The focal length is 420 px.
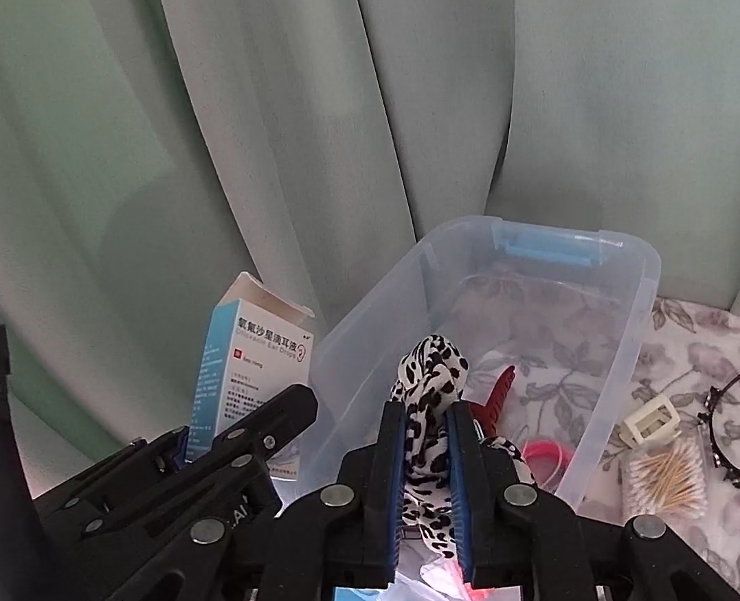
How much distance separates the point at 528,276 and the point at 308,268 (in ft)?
0.674

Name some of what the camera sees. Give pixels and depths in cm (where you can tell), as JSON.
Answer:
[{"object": "container", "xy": [624, 360], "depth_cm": 21.0}, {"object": "red clip", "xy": [495, 392], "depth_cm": 37.8}, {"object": "black-and-white leopard scrunchie", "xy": [431, 375]}]

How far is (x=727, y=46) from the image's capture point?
0.619 feet

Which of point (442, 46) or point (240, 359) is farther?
point (442, 46)

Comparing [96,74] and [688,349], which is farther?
[688,349]

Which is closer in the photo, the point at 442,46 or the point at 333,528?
the point at 333,528

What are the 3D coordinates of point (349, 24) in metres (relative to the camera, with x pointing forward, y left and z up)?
(0.309, 0.024, 0.238)

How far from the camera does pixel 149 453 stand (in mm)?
157

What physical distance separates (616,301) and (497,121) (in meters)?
0.206

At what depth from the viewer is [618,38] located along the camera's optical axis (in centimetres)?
23.3

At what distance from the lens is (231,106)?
282mm

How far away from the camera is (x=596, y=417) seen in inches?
7.49

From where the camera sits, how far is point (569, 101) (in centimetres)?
30.0

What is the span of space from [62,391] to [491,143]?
0.437m

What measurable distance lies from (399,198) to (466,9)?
0.670 feet

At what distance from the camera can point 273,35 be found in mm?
288

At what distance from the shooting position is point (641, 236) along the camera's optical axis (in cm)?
36.2

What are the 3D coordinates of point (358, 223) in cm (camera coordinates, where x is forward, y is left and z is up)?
(41.0, 1.2, 7.5)
